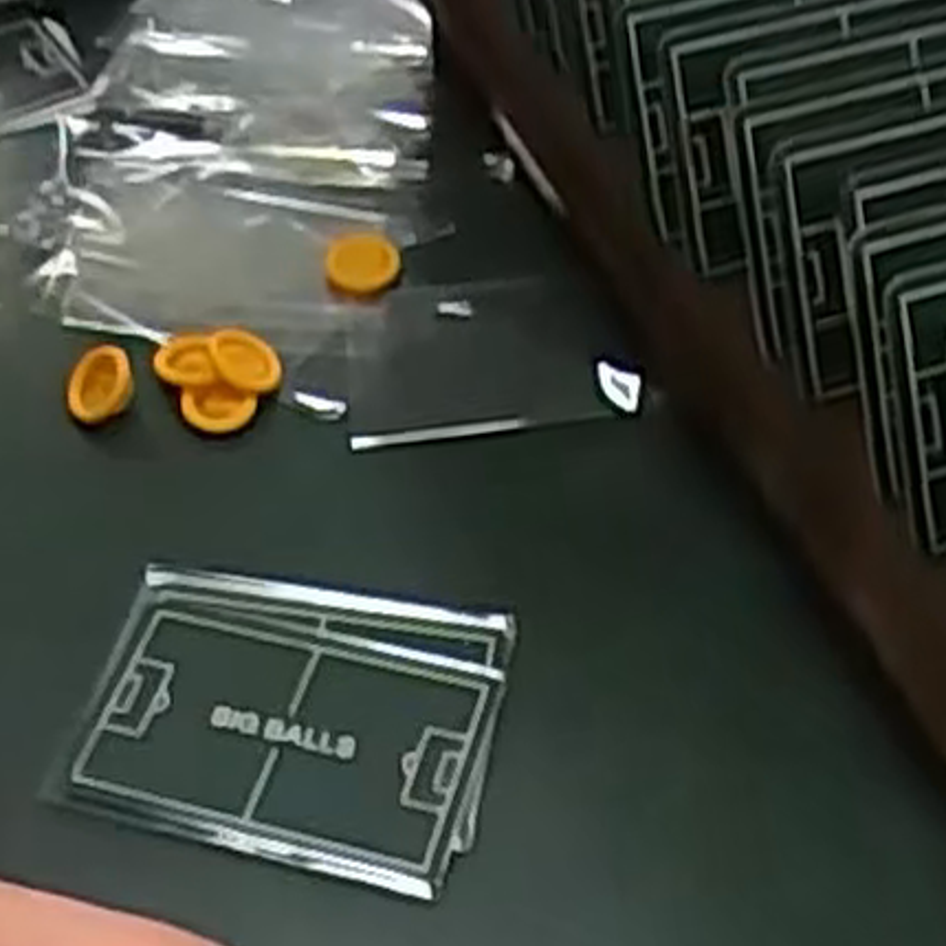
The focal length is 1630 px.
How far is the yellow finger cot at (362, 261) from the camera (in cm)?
45.8
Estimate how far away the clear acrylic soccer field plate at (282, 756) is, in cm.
35.6
